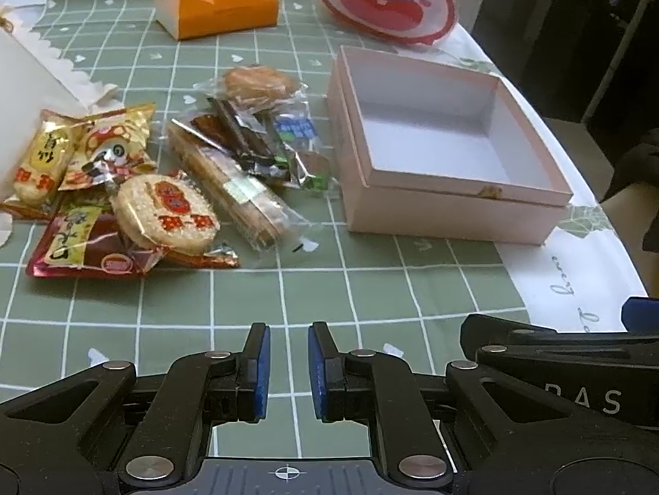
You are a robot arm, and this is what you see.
Q1. Would turning the camera left swing it away from or toward the round rice cracker?
A1. toward

Q2. Would a gripper entering from the left border of the photo reach the round rice cracker sooner than one entering from the right border?
A2. yes

